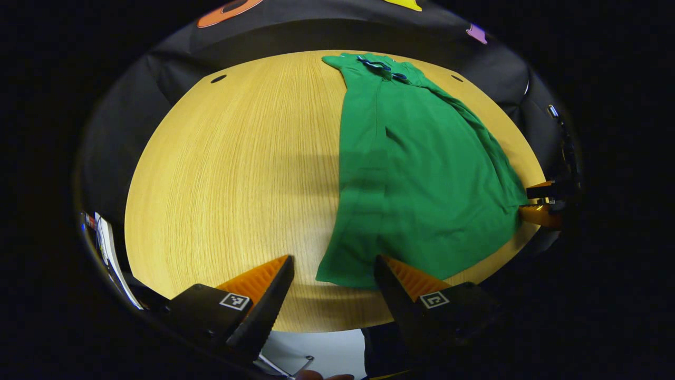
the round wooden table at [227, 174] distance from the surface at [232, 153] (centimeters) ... 3.8
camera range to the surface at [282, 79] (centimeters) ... 28.8
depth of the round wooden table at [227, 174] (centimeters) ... 19.5
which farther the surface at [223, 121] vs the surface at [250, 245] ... surface at [223, 121]
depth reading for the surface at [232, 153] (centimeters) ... 20.7
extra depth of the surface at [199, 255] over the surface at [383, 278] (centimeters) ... 2.3
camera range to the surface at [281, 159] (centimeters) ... 20.2
